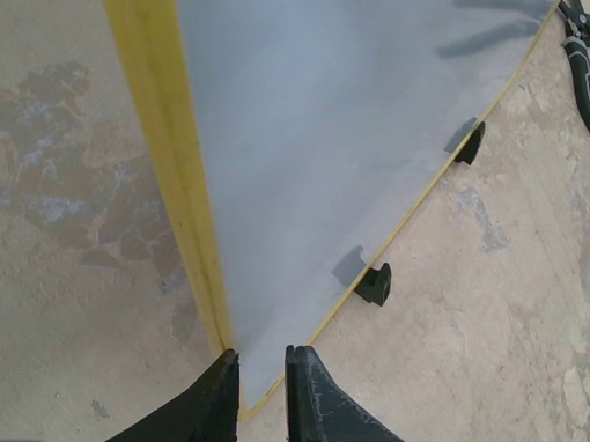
The distance from the camera to the board seen at <319, 131> is 34 cm.
With respect to the fingers, the board seen at <319, 131> is located on the right.
